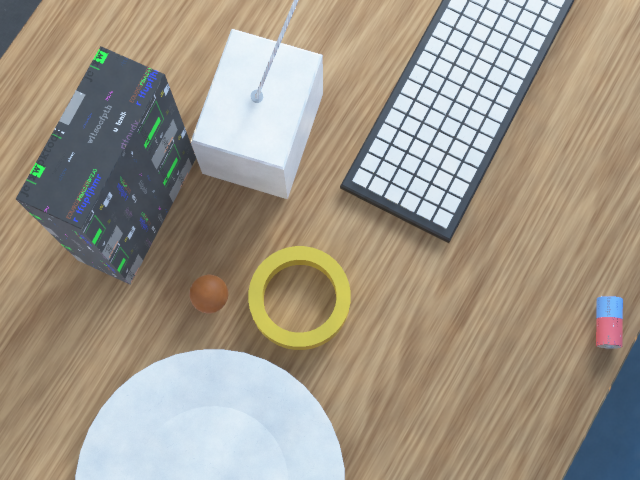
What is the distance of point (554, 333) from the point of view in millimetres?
1097

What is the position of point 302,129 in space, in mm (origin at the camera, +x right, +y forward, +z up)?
(-18, 1080, 113)

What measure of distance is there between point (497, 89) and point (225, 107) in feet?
0.995

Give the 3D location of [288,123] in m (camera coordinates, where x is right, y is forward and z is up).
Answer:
(-0.031, 1.042, 0.115)

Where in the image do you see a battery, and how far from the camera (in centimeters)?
(609, 322), 107.3 centimeters

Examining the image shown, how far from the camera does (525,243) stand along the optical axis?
3.675ft

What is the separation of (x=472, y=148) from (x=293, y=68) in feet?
0.706

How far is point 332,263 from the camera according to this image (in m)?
1.091

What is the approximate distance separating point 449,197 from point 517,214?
7.7 centimetres

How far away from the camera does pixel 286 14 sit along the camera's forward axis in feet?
3.891

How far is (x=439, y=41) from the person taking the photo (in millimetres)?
1159

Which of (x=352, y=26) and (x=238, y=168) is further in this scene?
(x=352, y=26)

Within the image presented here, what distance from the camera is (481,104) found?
1.140 m

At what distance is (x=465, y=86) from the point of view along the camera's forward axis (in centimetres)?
114.6

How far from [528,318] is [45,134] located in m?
0.554

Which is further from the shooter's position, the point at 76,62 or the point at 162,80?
the point at 76,62

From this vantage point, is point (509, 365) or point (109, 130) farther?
point (509, 365)

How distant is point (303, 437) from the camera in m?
1.062
